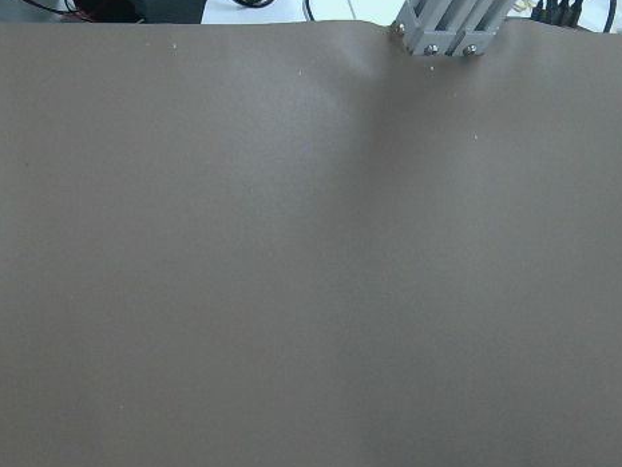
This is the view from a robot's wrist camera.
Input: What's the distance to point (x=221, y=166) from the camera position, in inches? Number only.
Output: 14.6
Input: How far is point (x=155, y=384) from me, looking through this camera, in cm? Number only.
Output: 30.1
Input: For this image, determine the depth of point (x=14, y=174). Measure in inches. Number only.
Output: 13.0
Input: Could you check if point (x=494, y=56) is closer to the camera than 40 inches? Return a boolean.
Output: true
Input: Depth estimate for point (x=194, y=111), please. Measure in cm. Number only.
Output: 38.3
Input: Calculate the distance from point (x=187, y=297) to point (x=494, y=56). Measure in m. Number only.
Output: 0.308
